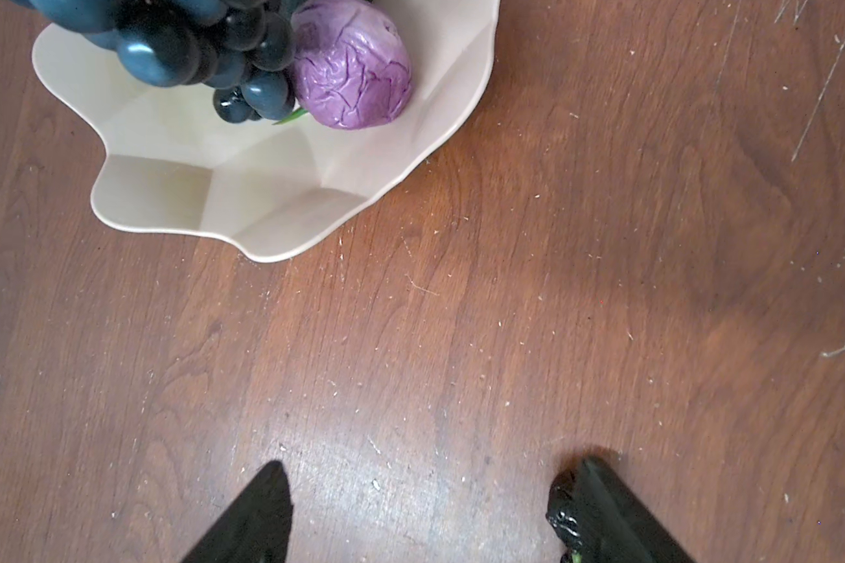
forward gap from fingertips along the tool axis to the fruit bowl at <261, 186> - 159 millimeters
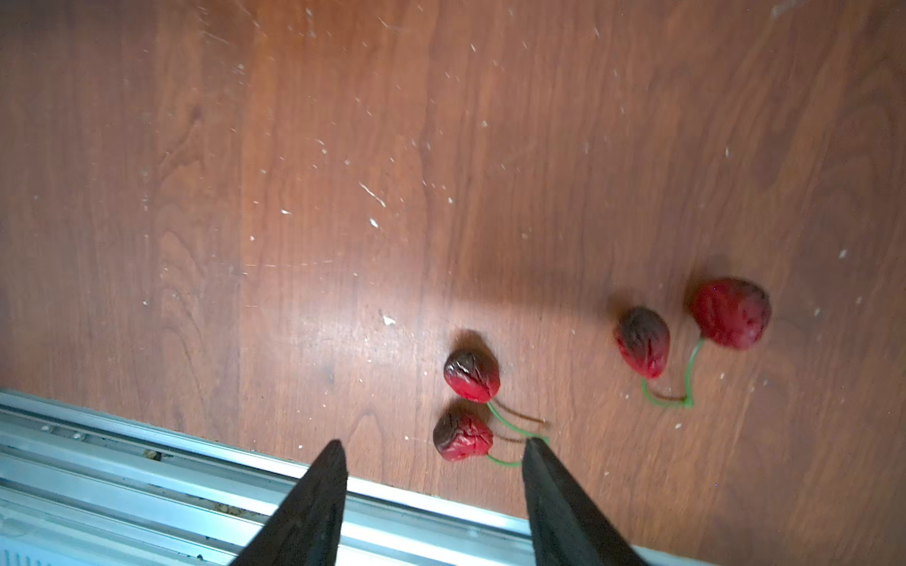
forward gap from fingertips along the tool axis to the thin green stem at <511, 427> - 74 millimeters
